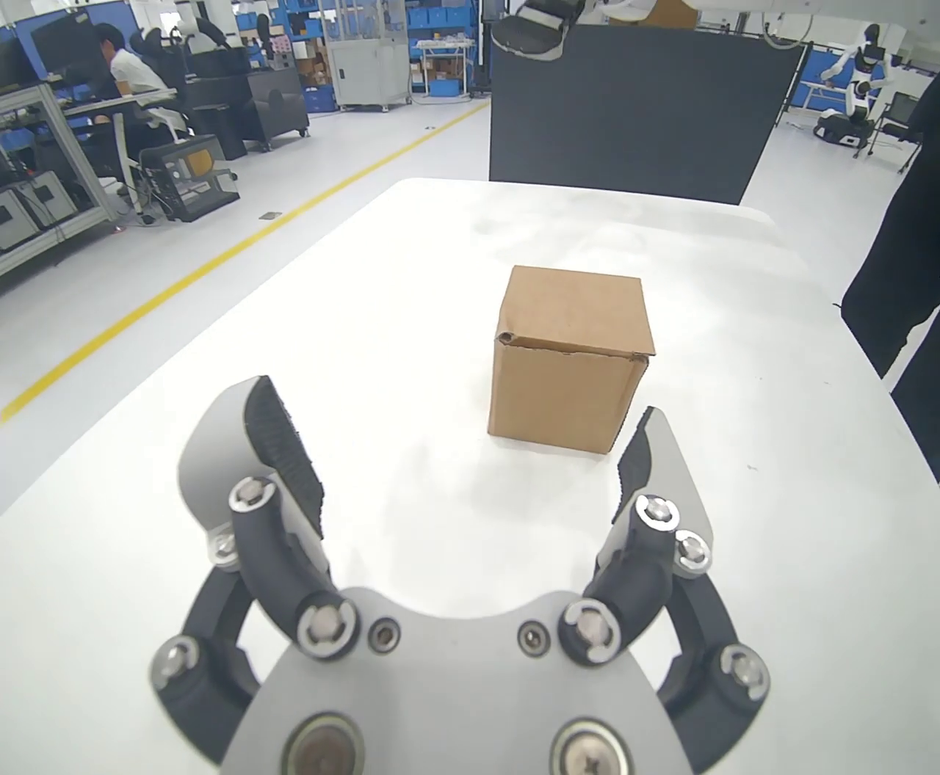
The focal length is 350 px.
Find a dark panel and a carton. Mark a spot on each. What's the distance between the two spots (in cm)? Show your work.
Dark panel: at (632, 111), depth ≈ 87.3 cm
Carton: at (568, 360), depth ≈ 18.5 cm
Offset across the image ≈ 82.2 cm
Depth offset = 87.3 − 18.5 = 68.8 cm
Straight-line distance = √(offset across the image² + depth offset²) = √(82.2² + 68.8²) = 107.2 cm
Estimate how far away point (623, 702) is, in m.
0.050
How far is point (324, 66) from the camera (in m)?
5.225
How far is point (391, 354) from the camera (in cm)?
30.6
